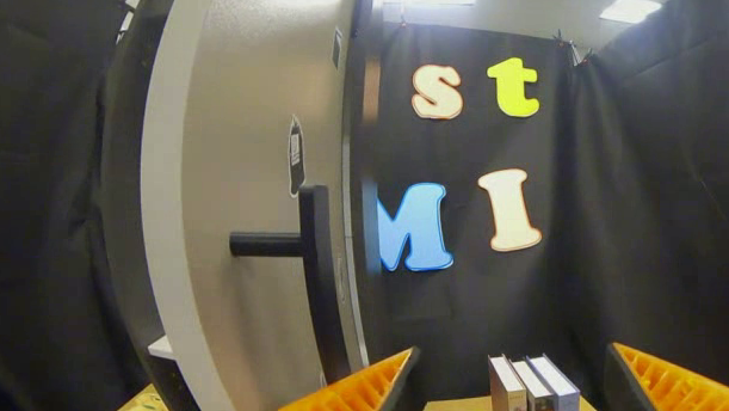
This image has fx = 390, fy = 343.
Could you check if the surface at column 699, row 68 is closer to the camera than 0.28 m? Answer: No
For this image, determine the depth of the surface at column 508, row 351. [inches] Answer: About 41.3 in
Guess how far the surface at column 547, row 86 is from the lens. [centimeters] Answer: About 123.2 cm
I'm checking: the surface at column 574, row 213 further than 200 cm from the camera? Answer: No
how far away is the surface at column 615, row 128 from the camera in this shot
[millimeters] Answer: About 986 mm
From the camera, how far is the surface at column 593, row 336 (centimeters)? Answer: About 93.6 cm
